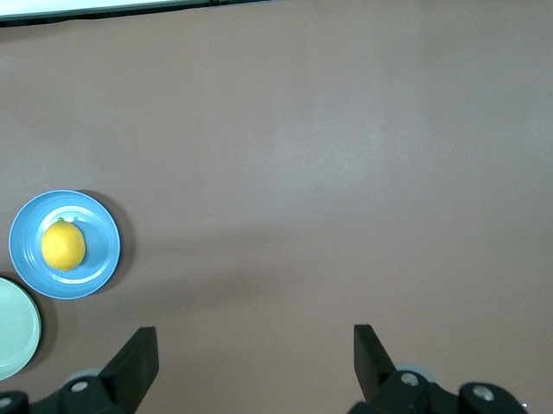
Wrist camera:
To protect a centred gripper from the lemon at pixel (x=62, y=245), on which side should a bumper pad go, right or left? Left.
If you moved each item into the custom-cut foam slot meant for the other, which would refuse to go in, the blue plate at pixel (x=75, y=207) or the lemon at pixel (x=62, y=245)? The blue plate.
